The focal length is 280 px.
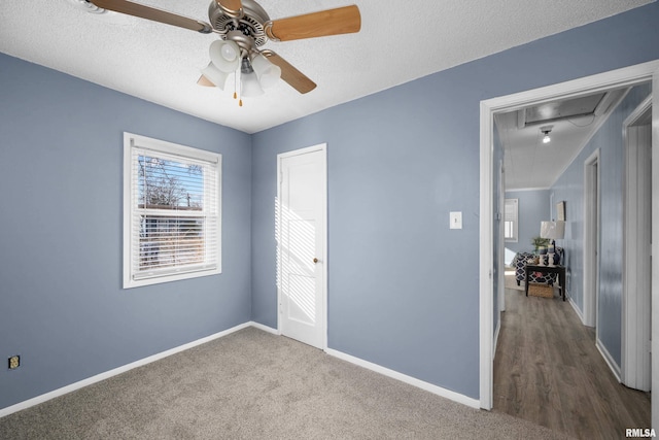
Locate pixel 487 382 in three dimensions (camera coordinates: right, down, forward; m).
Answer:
(1.16, 1.19, 2.06)

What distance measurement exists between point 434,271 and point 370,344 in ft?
3.16

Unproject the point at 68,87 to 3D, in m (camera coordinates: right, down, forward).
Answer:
(-2.16, -1.10, 2.33)

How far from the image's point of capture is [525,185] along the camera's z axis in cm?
855

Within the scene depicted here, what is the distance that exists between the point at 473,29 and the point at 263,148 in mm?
2614

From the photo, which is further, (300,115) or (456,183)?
(300,115)

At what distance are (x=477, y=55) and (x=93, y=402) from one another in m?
3.91

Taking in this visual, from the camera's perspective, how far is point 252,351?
119 inches

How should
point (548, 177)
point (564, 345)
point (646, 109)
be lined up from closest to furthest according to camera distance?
point (646, 109) → point (564, 345) → point (548, 177)

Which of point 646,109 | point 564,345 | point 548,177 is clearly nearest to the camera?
point 646,109

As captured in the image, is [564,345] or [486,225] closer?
[486,225]

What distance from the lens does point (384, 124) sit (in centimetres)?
261

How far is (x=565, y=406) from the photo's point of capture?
2096 millimetres

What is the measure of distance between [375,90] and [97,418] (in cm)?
337

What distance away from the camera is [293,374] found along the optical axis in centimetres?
256

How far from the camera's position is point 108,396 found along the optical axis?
224cm

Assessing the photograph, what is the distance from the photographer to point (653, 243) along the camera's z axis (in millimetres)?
1514

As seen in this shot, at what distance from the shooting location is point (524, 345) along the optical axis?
3.16 meters

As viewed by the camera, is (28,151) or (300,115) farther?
(300,115)

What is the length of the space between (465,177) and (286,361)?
7.76 ft

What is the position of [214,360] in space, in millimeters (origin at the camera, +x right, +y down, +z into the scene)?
(-1156, 1410, 2838)

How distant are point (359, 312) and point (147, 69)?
9.13ft

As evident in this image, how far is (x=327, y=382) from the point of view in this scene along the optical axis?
243 centimetres
